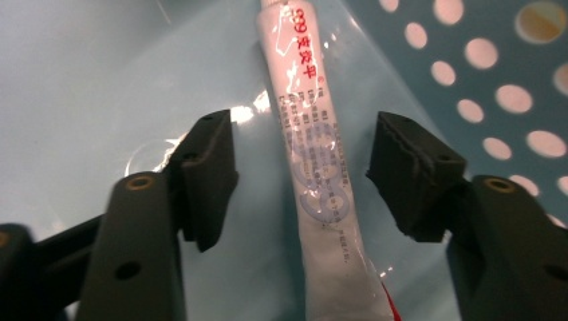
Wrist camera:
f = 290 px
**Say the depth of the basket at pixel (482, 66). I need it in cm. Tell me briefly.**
It's about 7.9 cm away.

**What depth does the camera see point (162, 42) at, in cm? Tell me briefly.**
The camera is 11.0 cm from point (162, 42).

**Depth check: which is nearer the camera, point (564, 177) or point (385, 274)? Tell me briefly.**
Looks like point (564, 177).

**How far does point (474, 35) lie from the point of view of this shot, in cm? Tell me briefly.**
It's 7.5 cm away.

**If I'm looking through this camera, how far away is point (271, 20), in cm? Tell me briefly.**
Maybe 9.2 cm.

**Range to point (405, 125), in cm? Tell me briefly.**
Its depth is about 8.9 cm.

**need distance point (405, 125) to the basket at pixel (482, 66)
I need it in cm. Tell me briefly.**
Around 2.5 cm.

